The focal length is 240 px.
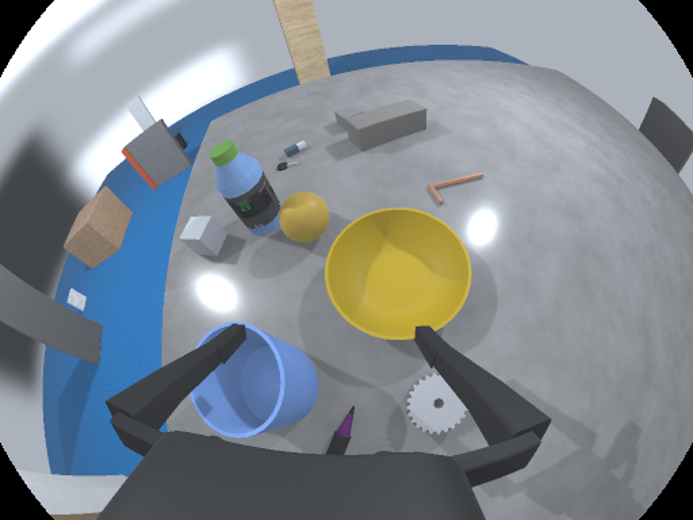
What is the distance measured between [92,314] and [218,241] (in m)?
2.524

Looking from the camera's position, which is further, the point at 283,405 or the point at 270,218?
the point at 270,218

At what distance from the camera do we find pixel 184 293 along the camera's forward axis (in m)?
0.281

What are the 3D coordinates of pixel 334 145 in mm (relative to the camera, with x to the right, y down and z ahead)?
(-19, -190, 375)

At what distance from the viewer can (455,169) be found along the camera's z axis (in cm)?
30.5

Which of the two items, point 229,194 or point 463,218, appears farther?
point 463,218

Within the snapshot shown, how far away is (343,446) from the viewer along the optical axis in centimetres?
16.0

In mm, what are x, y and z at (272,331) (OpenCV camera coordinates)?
(-76, 73, 236)

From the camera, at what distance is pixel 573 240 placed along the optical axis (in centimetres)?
21.9

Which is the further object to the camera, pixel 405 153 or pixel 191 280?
pixel 405 153

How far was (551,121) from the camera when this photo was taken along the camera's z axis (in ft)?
1.152

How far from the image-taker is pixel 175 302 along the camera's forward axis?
27.6 centimetres

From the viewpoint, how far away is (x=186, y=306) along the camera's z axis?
0.269m

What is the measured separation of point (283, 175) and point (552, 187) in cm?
42.2

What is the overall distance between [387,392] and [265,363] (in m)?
0.119

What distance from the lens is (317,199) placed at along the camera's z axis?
0.818 feet

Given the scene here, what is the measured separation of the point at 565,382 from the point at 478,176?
27.5cm
